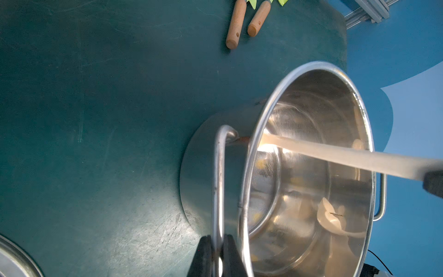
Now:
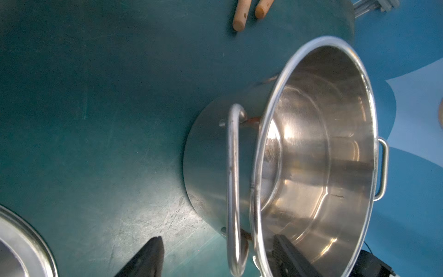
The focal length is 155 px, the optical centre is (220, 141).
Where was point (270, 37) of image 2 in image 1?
[264, 52]
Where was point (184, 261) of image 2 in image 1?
out of view
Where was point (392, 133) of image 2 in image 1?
[391, 141]
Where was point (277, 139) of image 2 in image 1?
[276, 154]
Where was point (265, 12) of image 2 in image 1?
[257, 30]
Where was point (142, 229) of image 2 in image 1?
[138, 249]
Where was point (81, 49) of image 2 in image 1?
[78, 75]
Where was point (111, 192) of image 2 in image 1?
[106, 213]
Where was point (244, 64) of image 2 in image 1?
[239, 79]
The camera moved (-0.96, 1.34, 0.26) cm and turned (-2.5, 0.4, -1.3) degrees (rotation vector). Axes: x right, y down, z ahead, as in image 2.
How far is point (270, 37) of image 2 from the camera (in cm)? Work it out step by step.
Match in image 1: (264, 52)
Lens distortion: small, but non-square pixels can throw off triangulation
Estimated depth ≈ 33.8 cm
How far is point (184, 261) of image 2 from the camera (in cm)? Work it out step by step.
Match in image 1: out of view, so can't triangulate
Estimated depth ≈ 26.2 cm
